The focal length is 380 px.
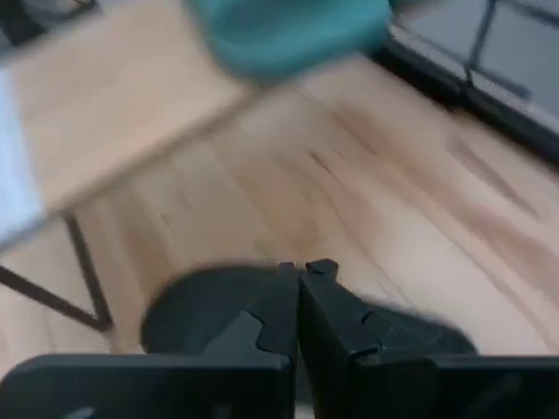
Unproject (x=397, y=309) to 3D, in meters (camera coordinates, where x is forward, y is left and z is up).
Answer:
(0.265, -0.081, -0.069)

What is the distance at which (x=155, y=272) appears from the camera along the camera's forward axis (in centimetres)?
34.1

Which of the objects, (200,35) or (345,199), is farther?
(345,199)

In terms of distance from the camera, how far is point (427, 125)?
0.379 metres

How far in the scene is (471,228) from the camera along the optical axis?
0.315m

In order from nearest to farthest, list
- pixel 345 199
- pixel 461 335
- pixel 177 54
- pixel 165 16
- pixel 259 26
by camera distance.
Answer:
pixel 259 26 → pixel 461 335 → pixel 177 54 → pixel 165 16 → pixel 345 199

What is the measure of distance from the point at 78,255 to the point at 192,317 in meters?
0.178

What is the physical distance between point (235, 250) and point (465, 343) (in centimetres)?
19.0

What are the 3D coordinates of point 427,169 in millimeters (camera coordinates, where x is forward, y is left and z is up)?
(352, -135, 37)

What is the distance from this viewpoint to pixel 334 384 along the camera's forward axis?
0.229 feet

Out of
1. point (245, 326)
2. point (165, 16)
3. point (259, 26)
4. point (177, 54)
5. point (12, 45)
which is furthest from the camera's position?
point (12, 45)

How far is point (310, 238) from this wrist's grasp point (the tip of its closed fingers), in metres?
0.226

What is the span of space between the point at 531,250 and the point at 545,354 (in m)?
0.077

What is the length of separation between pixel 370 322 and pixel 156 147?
184mm

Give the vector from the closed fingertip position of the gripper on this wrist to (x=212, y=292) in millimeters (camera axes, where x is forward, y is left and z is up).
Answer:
(158, 53, -40)

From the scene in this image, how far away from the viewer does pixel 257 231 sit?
0.347m

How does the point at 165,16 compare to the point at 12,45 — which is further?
the point at 12,45

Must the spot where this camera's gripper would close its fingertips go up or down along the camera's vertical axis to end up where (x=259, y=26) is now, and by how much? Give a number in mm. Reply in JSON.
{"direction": "up", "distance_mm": 127}

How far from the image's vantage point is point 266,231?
345 mm

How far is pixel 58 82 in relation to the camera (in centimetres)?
27.7

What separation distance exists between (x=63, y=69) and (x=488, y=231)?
1.181ft

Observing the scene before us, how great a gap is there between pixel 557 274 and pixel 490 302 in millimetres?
53

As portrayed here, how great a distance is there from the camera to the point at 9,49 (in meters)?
0.585

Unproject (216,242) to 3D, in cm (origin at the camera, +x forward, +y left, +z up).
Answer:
(34.8, 5.9, -3.1)

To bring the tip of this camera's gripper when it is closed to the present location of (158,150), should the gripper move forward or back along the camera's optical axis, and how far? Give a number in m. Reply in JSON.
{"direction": "forward", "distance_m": 0.112}

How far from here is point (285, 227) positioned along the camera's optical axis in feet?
1.129

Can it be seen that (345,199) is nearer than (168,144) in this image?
No
